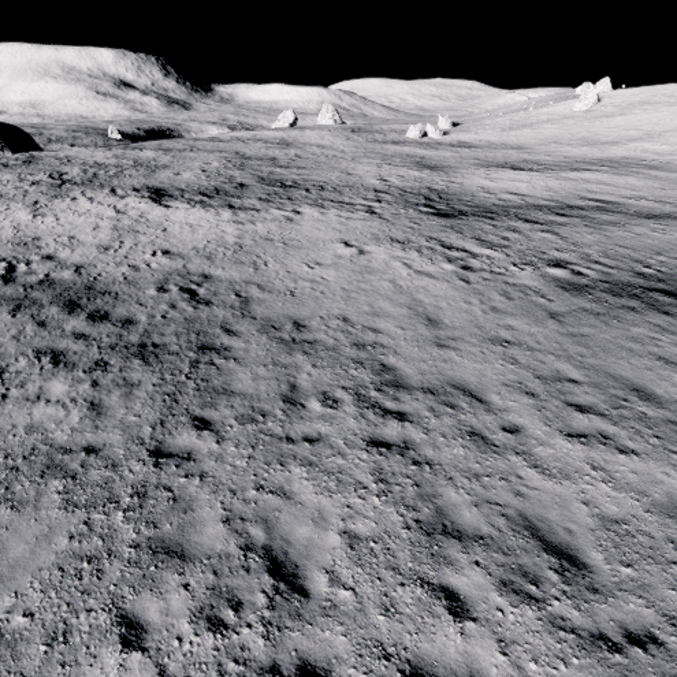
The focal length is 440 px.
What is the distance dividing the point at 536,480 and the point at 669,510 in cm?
212

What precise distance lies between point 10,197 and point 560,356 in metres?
33.4

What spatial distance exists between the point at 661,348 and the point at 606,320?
1915mm

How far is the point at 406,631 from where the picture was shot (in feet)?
17.8

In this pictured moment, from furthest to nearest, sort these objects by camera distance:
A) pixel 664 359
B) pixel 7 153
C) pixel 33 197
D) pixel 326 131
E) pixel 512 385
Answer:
pixel 326 131 > pixel 7 153 > pixel 33 197 > pixel 664 359 > pixel 512 385

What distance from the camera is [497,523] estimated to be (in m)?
6.85

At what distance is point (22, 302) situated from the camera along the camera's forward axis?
47.8 feet

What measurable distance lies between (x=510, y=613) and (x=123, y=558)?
5461 mm

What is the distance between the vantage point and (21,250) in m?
19.4

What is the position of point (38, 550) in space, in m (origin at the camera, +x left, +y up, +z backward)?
(4.37, -3.11, -6.54)

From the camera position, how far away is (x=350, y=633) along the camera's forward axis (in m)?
5.40

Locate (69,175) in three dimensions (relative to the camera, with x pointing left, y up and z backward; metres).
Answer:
(21.86, 13.22, -37.26)

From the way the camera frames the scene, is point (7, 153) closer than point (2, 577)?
No

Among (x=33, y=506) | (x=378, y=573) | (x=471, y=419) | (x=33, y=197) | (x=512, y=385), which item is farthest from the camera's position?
(x=33, y=197)

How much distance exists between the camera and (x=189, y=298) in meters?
15.0

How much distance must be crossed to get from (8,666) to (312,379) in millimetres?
6911

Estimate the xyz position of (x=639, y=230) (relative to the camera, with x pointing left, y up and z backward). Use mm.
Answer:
(-17330, 6199, -24514)

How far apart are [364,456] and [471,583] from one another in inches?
115

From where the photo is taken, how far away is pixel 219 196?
1234 inches

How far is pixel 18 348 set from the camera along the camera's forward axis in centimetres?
1194

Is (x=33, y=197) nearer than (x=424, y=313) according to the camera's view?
No

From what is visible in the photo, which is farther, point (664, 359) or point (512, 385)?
point (664, 359)

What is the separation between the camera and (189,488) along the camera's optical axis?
756 centimetres
